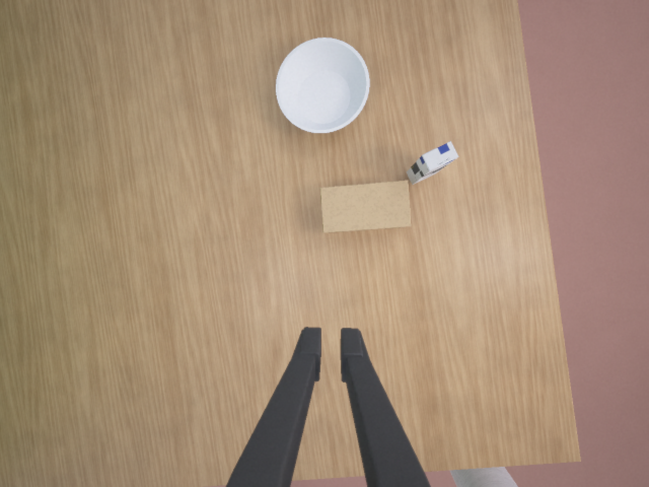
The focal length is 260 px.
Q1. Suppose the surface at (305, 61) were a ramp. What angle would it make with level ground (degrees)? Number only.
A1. 53

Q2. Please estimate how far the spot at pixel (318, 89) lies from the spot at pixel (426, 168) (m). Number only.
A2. 0.191

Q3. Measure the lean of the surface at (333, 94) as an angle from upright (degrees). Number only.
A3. 90

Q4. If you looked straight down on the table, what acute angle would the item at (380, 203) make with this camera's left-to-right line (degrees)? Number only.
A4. 4

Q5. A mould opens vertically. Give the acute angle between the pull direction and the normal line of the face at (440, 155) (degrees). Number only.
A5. 0

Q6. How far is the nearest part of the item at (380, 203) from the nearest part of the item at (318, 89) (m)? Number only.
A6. 0.069

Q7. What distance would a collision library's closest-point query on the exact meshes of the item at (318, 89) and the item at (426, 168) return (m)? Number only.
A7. 0.094

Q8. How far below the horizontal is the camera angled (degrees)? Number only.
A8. 85

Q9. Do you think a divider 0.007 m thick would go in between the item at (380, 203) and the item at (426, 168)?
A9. yep

